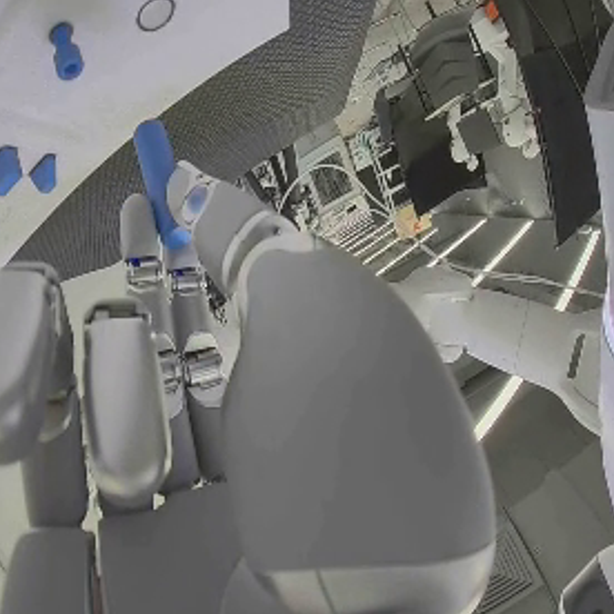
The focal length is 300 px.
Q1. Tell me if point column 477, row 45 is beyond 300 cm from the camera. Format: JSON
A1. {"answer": false}

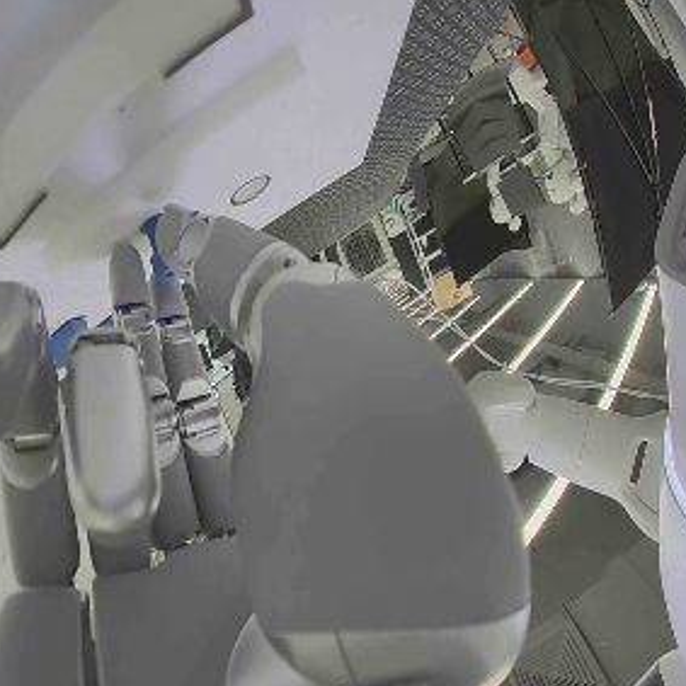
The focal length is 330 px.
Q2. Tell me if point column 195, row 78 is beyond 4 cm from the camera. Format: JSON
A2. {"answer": true}

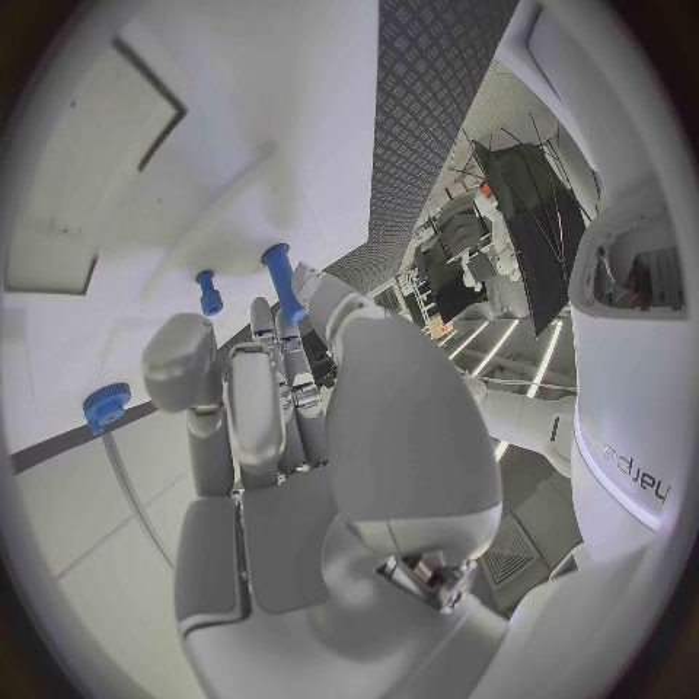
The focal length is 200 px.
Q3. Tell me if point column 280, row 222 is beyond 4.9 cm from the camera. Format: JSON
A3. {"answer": true}

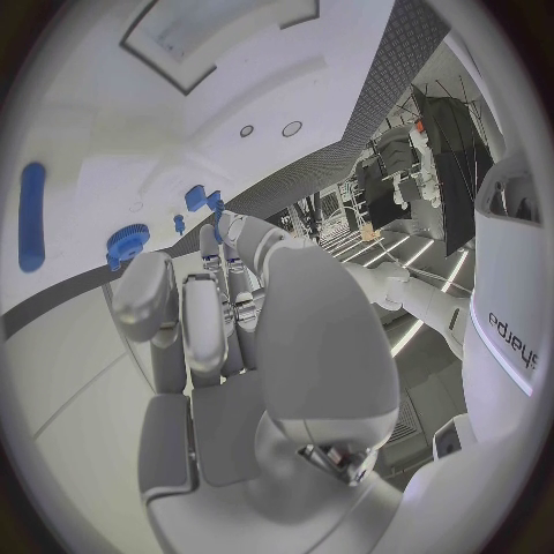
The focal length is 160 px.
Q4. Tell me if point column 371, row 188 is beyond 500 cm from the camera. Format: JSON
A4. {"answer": false}

